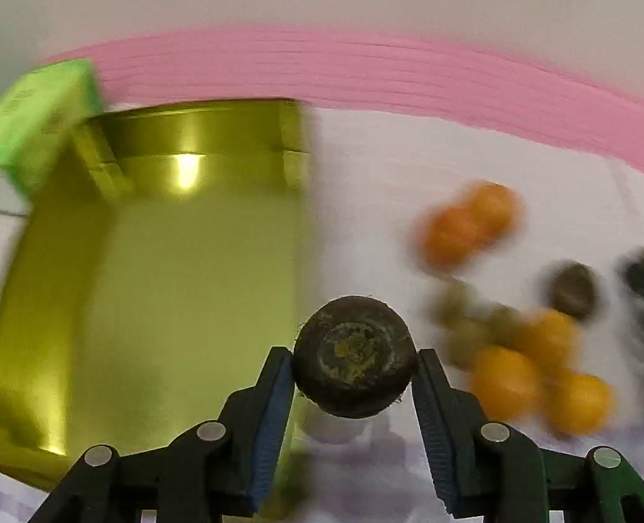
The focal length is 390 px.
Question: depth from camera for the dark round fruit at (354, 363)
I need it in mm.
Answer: 110 millimeters

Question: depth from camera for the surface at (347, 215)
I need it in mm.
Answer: 260 millimeters

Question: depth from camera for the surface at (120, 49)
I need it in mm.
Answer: 383 millimeters

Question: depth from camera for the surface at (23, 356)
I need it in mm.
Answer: 175 millimeters

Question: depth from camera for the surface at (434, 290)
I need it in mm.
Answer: 232 millimeters

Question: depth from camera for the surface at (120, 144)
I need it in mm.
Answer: 266 millimeters

